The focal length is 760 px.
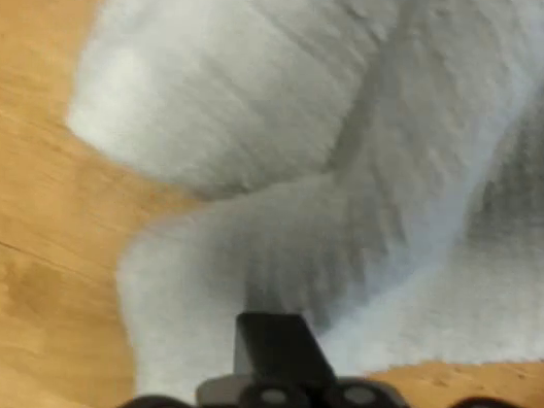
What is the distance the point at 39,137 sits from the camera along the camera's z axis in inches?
13.83

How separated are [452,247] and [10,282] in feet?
0.867

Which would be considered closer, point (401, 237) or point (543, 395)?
point (401, 237)

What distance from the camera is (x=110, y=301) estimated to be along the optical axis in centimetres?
38.3

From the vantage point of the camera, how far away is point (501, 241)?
0.193 meters

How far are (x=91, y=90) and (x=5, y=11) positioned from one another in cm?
17.0

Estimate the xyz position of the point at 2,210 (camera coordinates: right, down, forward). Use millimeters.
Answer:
(-136, 3, 367)

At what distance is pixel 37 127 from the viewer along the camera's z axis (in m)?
0.350

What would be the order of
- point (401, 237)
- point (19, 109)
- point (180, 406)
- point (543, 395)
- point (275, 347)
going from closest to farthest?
point (180, 406), point (275, 347), point (401, 237), point (19, 109), point (543, 395)

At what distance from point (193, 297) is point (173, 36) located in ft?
0.208

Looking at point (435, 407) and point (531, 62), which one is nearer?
point (531, 62)

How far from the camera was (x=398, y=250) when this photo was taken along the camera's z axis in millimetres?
178

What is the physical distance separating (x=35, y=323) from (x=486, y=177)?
0.280 metres

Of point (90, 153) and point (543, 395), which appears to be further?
point (543, 395)

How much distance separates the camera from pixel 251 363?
0.147 metres

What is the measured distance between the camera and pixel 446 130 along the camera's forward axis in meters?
0.169

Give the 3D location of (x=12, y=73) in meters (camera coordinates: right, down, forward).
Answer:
(-0.119, -0.061, 0.340)

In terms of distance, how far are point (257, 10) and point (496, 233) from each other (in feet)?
0.253

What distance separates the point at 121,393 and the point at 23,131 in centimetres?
15.4

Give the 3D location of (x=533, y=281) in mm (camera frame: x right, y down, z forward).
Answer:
(62, 19, 196)

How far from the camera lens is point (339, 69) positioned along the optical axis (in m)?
0.180

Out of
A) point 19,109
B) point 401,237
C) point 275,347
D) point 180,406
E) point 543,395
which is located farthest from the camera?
point 543,395

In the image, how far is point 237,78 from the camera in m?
0.183
